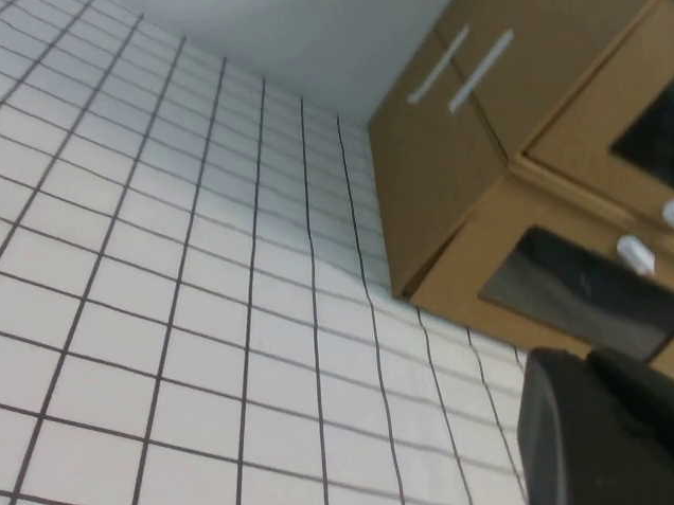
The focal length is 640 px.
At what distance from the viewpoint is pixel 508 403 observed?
494 mm

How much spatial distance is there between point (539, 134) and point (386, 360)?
188mm

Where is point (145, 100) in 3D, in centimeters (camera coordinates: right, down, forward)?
(-16.6, -13.3, 56.0)

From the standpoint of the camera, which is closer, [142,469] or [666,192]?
[142,469]

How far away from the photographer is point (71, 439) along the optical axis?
295 mm

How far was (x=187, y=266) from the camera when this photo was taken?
0.42 meters

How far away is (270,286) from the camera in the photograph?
0.45 metres

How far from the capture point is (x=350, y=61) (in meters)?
0.75

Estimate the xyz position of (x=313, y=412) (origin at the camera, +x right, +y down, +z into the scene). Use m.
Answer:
(-0.014, 0.096, 0.384)

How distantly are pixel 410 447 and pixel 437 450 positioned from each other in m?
0.02

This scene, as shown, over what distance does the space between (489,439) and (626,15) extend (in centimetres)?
29.6

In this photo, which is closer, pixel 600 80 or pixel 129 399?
pixel 129 399

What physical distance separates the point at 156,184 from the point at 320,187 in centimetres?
17.9

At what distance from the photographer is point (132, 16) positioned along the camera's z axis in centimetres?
68.5

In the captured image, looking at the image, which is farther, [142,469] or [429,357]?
[429,357]

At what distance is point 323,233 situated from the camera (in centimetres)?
54.7

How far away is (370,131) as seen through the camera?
777mm

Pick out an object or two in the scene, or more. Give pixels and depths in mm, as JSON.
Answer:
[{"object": "boxes", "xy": [444, 177], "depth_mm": 533}]
